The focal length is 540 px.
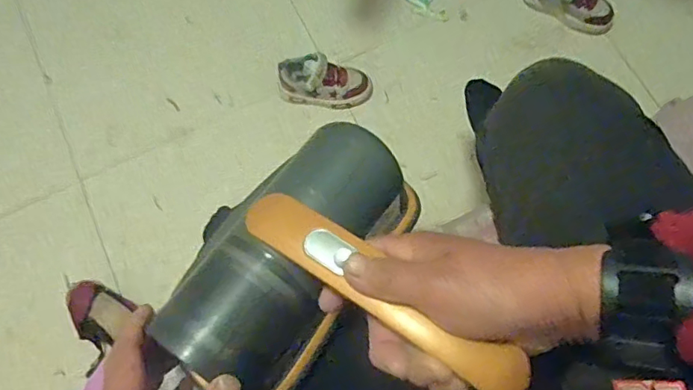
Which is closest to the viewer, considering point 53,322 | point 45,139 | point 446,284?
point 446,284

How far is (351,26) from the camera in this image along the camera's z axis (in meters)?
1.285

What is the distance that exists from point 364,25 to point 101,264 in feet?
2.627

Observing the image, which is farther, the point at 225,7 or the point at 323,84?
the point at 225,7

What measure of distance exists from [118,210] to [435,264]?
3.394 feet

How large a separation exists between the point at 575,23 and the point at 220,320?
120.1 cm

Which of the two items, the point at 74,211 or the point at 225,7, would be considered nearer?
the point at 74,211

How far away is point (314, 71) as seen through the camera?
1.143 metres

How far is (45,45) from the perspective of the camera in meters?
1.270

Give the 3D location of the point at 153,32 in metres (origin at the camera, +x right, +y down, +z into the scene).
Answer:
(-0.460, -0.387, 1.276)

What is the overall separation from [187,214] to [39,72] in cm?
51.0

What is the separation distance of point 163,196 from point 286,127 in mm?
309

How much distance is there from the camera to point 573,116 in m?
0.447

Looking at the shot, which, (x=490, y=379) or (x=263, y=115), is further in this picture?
(x=263, y=115)

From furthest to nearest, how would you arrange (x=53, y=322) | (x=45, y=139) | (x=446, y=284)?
(x=45, y=139) > (x=53, y=322) > (x=446, y=284)

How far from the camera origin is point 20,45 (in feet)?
4.176

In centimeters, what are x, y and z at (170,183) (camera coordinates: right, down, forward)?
(-38.0, -2.5, 115.7)

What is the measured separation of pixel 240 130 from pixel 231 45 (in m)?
0.219

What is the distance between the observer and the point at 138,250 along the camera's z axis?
113.2 centimetres

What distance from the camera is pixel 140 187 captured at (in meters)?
1.151

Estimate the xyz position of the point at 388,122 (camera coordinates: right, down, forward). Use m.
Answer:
(0.095, -0.164, 1.209)

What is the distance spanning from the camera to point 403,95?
4.030 feet

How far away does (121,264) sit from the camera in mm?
1123
